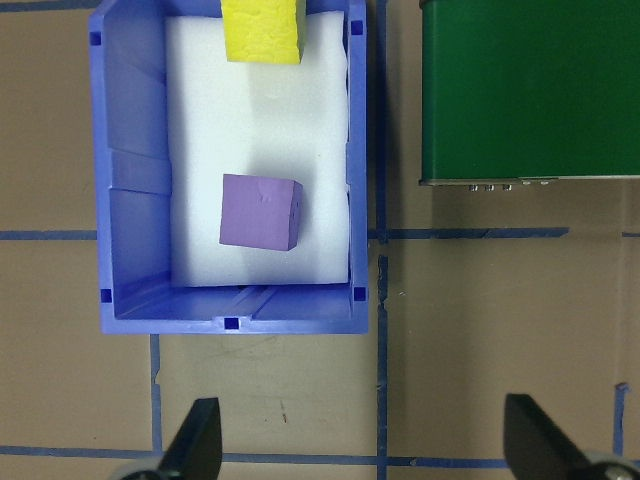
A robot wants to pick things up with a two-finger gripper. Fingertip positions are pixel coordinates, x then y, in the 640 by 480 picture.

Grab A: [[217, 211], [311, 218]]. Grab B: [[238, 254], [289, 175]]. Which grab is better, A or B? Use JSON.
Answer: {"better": "A", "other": "blocked"}

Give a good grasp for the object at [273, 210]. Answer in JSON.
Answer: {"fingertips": [[217, 208], [310, 218]]}

